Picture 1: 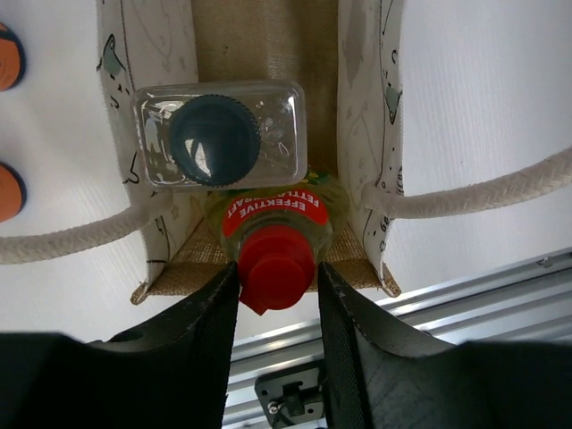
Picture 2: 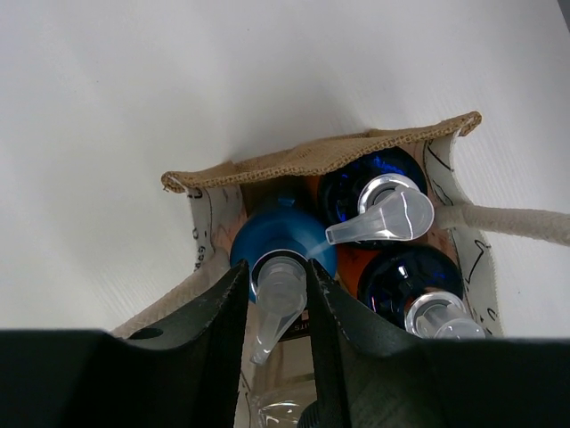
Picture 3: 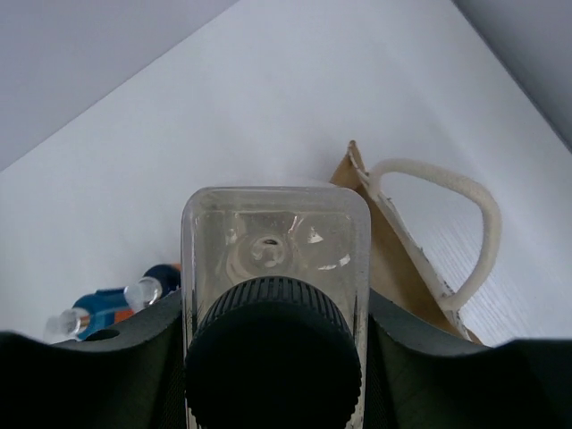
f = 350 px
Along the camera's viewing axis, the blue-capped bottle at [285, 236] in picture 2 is 6.8 inches out.
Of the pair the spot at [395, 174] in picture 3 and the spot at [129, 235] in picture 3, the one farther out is the spot at [129, 235] in picture 3.
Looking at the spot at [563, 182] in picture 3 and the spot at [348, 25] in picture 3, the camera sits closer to the spot at [563, 182] in picture 3.
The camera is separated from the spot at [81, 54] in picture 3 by 20.1 inches.
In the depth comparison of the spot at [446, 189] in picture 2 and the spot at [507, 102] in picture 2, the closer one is the spot at [446, 189] in picture 2.
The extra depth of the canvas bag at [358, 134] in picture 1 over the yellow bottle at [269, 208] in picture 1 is 2.7 inches.
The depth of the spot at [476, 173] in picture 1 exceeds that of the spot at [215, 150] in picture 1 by 7.5 inches.
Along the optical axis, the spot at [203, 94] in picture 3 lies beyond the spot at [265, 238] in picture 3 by 17.6 inches.
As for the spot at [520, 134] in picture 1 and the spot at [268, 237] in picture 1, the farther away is the spot at [520, 134] in picture 1.
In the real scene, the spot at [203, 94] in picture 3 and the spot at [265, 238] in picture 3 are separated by 19.9 inches, point to point.
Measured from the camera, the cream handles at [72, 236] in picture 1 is 5.4 inches away.
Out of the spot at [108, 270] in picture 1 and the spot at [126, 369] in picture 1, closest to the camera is the spot at [126, 369] in picture 1.
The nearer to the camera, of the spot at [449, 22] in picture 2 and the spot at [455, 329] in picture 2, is the spot at [455, 329] in picture 2.
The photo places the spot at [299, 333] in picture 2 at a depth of 8.3 inches.
